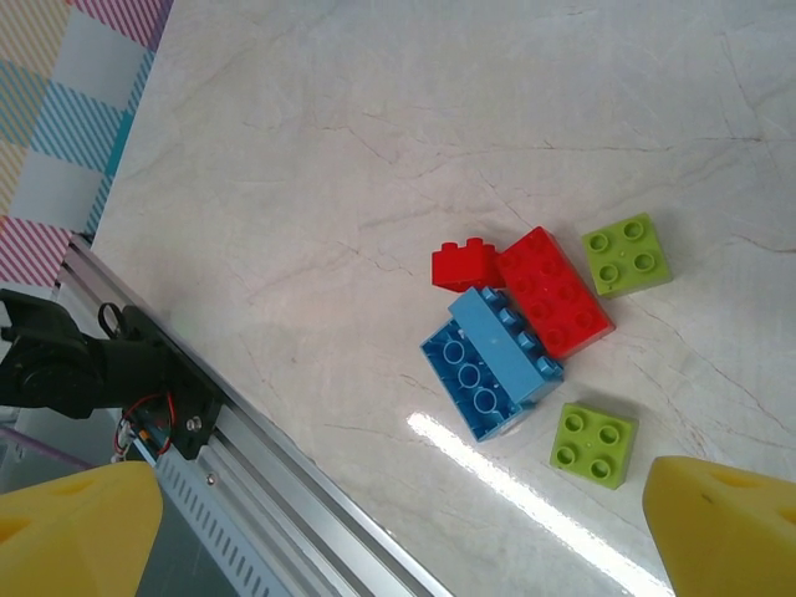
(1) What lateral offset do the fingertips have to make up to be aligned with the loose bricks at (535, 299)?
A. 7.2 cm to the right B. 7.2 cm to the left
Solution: A
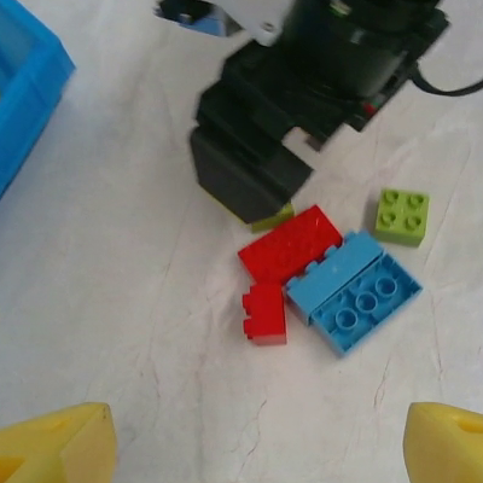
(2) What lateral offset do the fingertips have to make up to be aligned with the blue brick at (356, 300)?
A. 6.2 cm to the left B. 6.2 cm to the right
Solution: B
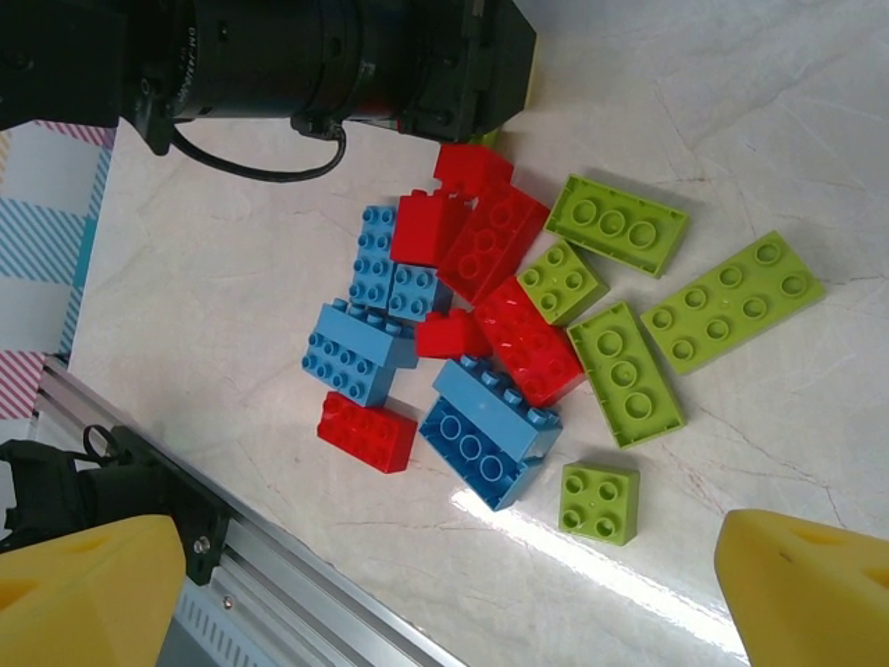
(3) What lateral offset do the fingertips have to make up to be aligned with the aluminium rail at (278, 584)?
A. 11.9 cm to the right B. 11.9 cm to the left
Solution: B
